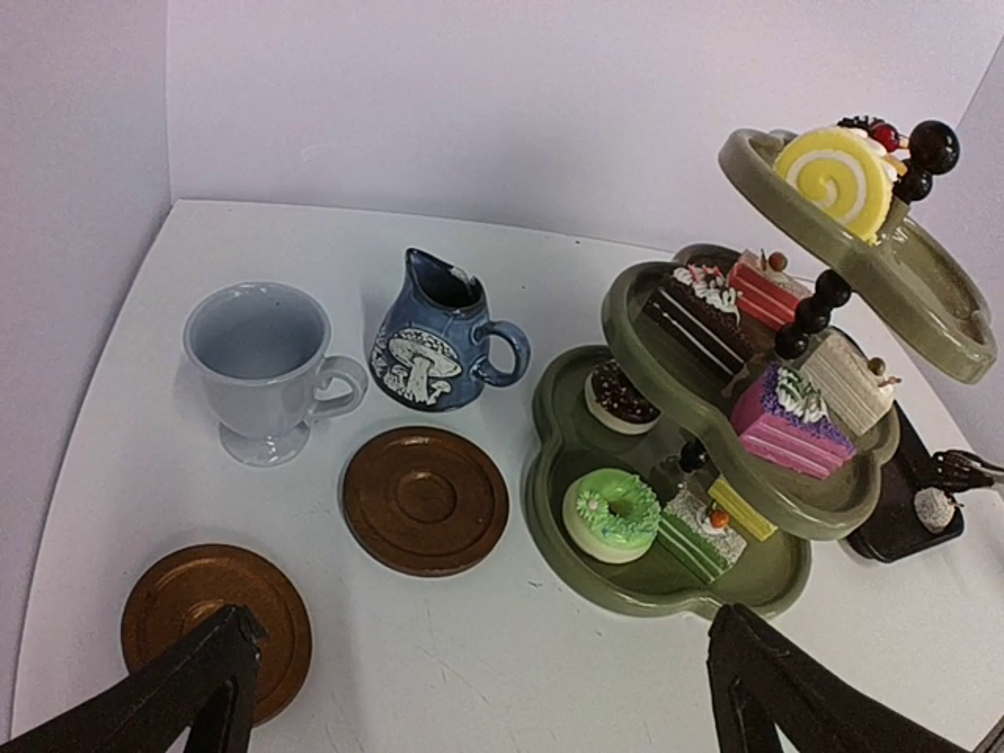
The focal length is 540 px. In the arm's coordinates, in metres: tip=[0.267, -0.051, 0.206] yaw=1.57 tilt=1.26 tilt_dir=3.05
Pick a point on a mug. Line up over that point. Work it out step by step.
Mug: pixel (256, 336)
Spot straight below the gripper: (384, 741)
Gap right in the picture: about -0.115 m
Gap up in the picture: about 0.217 m
Picture right, in the arm's axes = (cos(yaw), sin(yaw)) = (cos(1.57), sin(1.57)) = (0.001, 1.000)
Picture up, in the arm's axes = (-sin(yaw), cos(yaw)) = (-1.000, 0.001)
Move = gap right * picture right + gap up * picture up = -0.115 * (0.001, 1.000) + 0.217 * (-1.000, 0.001) = (-0.217, -0.115) m
Target = tip + move = (0.267, -0.051) + (-0.217, -0.115) = (0.050, -0.166) m
Distance to move = sqrt((-0.217)^2 + (-0.115)^2) = 0.246 m
Lined up already (within 0.02 m)? 0.246 >= 0.02, so no
